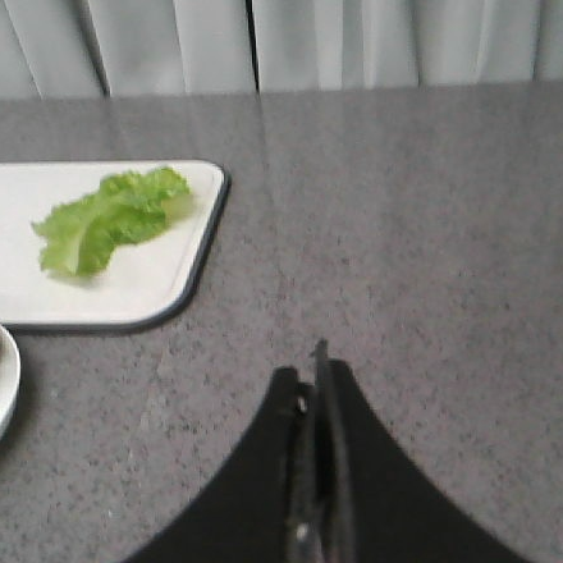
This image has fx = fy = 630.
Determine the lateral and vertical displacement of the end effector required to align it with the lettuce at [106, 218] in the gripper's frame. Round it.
17 cm left and 10 cm down

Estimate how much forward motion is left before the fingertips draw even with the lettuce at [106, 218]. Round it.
40 cm

